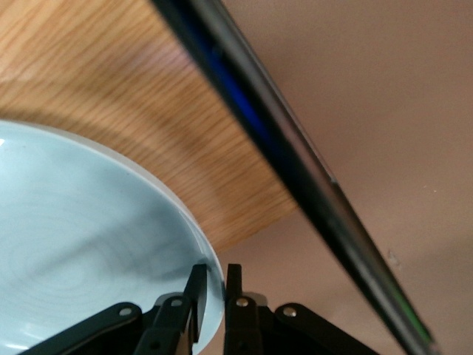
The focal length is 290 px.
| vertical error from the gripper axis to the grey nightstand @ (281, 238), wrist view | not visible |
